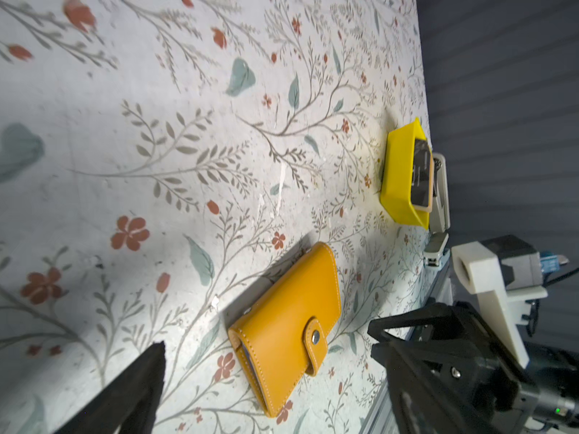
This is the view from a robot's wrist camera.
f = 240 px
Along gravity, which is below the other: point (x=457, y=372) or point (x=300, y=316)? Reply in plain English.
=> Point (x=300, y=316) is lower.
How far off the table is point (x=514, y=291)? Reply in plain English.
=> Its height is 132 millimetres.
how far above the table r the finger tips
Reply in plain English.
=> The tips are 66 millimetres up.
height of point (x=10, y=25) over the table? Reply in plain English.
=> It's 0 millimetres up.
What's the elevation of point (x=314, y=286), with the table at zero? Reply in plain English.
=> Its height is 20 millimetres.
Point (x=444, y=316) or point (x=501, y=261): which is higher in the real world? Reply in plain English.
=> It's point (x=501, y=261).
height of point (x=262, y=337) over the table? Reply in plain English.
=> It's 19 millimetres up.
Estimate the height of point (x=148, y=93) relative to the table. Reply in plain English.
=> Its height is 0 millimetres.
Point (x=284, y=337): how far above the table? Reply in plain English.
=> It's 19 millimetres up.
